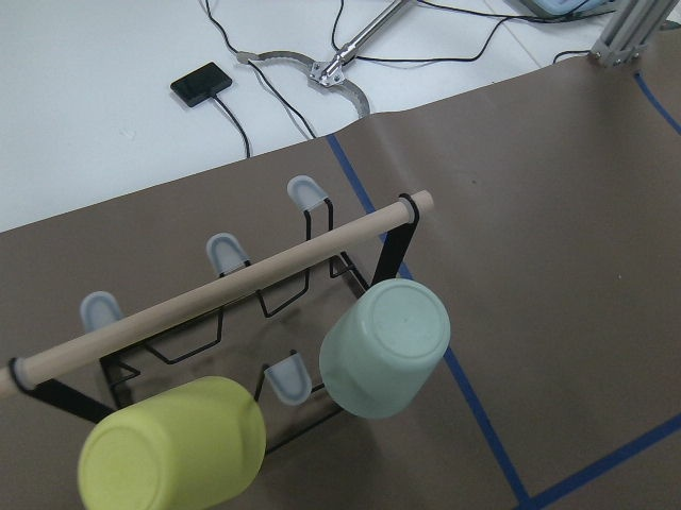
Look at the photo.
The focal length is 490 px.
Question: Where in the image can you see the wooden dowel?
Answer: (222, 287)

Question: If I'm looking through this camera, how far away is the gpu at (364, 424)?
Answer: The camera can't see the gpu from here.

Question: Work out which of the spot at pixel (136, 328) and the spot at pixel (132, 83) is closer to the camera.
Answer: the spot at pixel (136, 328)

